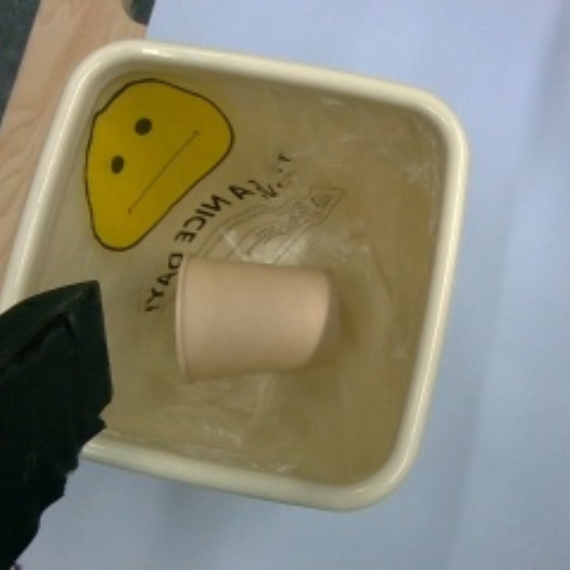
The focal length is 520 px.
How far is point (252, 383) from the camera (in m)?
0.301
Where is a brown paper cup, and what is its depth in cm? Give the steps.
Position in the image: (250, 319)
Opposite edges: (176, 318), (340, 318)
Size in pixels = 340 − 176 = 164 px
Physical size ≈ 8.2 cm
Depth = focal length × physical size ÷ size in pixels = 520 × 8.2 ÷ 164 = 26.0 cm
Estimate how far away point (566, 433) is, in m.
0.310
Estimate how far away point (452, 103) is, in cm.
34.6
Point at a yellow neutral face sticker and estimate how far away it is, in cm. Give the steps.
Position in the image: (148, 162)
Opposite edges: (88, 207), (199, 96)
Size in pixels = √((199 − 88)² + (207 − 96)²) = 157 px
Physical size ≈ 6.8 cm
Depth = focal length × physical size ÷ size in pixels = 520 × 6.8 ÷ 157 = 22.5 cm
